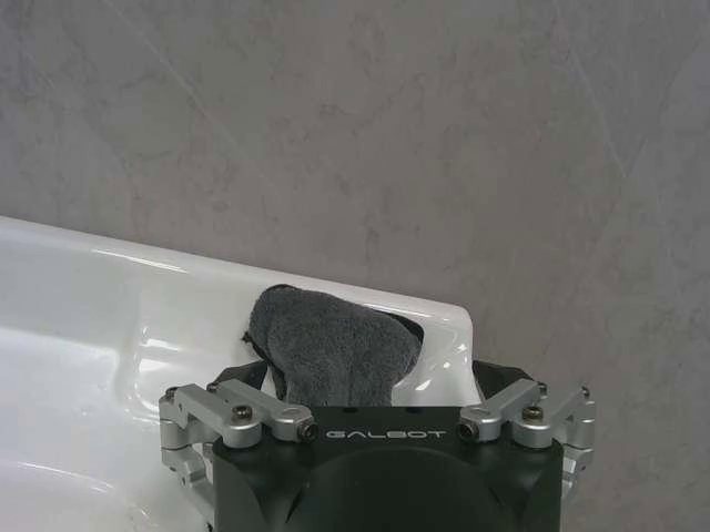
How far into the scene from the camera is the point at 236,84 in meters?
0.255

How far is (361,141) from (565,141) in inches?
5.22

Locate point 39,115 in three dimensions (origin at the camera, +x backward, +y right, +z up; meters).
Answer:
(-0.257, -0.185, 0.091)

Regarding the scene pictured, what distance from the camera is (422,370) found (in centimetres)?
28.1

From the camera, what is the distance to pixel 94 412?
24.5cm

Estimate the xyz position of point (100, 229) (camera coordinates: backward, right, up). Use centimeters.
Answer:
(-28.6, -16.5, 2.5)

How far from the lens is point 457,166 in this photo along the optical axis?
0.281m

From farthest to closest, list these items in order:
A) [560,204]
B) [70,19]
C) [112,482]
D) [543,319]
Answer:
[543,319]
[560,204]
[70,19]
[112,482]

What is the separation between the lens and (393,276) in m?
0.309

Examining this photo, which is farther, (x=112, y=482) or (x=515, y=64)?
(x=515, y=64)

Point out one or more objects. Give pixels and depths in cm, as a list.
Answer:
- towel (334, 347): 23.4 cm

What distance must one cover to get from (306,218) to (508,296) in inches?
6.27

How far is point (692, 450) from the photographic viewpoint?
0.387 meters

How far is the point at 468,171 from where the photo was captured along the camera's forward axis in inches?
11.11

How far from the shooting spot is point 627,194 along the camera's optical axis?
29.3cm

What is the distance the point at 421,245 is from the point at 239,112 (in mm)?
146

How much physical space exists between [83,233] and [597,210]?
13.69 inches

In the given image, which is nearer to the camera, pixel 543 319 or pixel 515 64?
pixel 515 64
